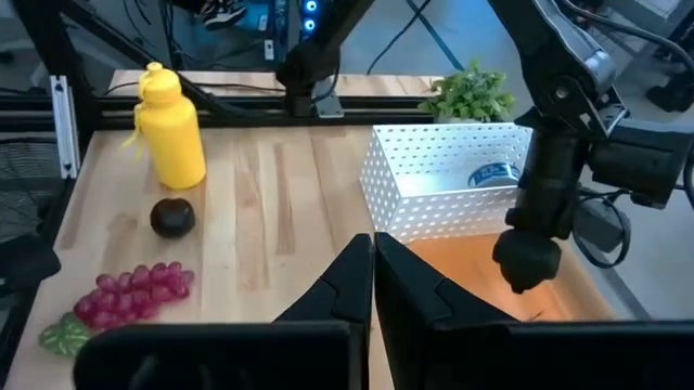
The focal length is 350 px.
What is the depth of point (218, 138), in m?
0.641
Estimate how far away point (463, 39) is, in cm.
306.3
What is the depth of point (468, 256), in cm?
55.3
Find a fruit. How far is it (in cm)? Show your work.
Pixel: (172, 218)
Opposite edges: (172, 199), (172, 237)
Span in pixels = 237 − 199 = 38 px
Physical span ≈ 5.1 cm
Distance = focal length × physical span ÷ span in pixels = 350 × 5.1 ÷ 38 = 47.0 cm
